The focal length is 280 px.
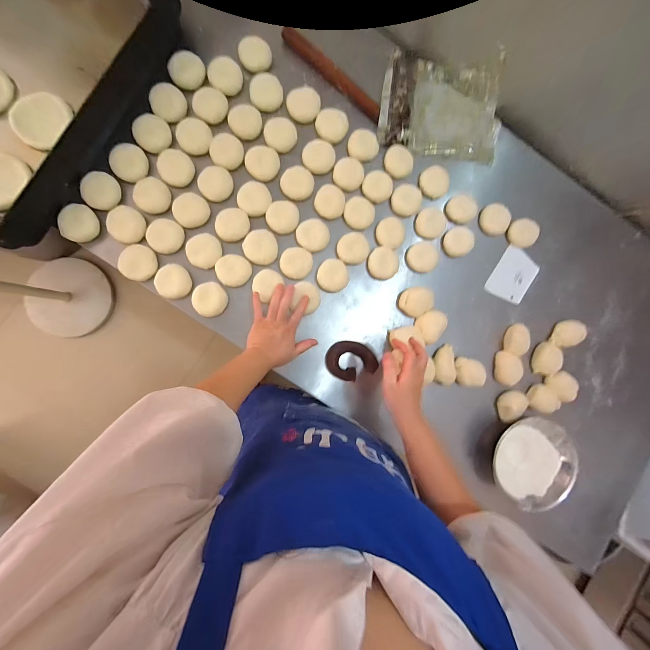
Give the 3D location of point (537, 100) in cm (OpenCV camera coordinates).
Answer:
(50.2, -53.0, 65.2)

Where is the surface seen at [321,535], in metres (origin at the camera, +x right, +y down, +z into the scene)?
(-0.002, 0.148, 0.195)

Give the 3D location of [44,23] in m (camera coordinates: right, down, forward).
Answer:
(-0.533, -0.572, 0.525)

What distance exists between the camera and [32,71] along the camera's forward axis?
51.6cm

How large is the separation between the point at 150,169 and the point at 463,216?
2.233 feet

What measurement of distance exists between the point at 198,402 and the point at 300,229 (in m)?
0.405

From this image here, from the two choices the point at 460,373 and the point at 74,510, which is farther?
the point at 460,373

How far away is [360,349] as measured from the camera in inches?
23.40

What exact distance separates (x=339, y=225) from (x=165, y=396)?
0.473m

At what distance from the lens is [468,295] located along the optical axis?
646 mm

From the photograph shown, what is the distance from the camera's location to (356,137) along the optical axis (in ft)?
2.023

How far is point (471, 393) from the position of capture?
64.5cm

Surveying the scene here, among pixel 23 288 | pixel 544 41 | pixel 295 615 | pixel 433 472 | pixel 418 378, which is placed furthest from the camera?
pixel 23 288

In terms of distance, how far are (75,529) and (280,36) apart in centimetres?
88.9

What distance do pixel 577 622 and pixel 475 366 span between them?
42.6cm

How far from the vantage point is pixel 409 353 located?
48.8cm

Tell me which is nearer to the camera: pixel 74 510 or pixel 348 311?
pixel 74 510

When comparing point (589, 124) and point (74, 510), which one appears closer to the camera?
point (74, 510)

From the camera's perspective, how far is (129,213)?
0.550 meters

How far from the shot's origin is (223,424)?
316 mm

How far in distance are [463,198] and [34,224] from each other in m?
0.843

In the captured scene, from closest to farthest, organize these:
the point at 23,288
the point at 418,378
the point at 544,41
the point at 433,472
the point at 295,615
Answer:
the point at 295,615 < the point at 433,472 < the point at 418,378 < the point at 544,41 < the point at 23,288

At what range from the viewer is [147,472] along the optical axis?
0.206 metres
